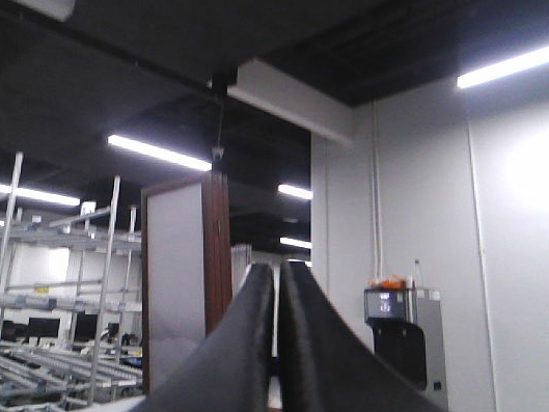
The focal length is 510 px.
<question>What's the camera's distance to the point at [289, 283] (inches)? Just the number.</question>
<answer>4.2</answer>
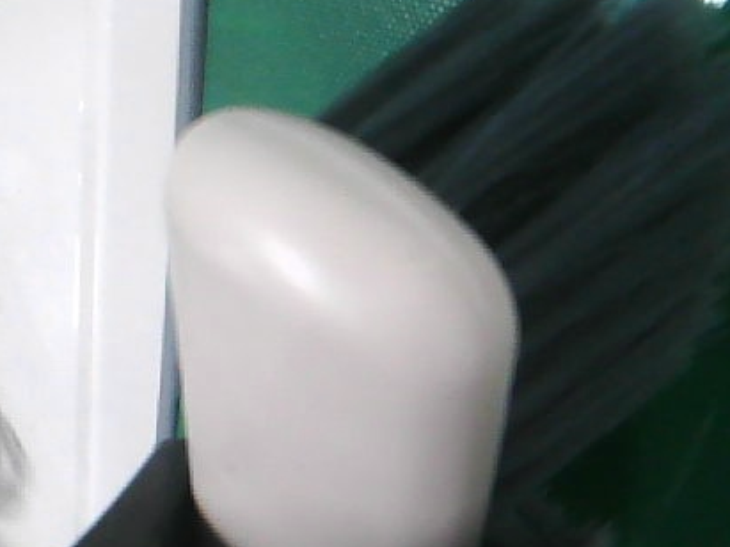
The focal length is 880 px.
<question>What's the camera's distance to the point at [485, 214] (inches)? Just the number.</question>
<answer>4.5</answer>
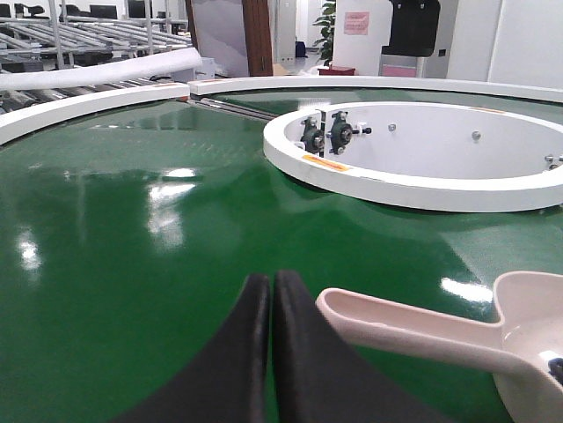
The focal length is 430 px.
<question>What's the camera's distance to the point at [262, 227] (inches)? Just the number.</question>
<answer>20.8</answer>
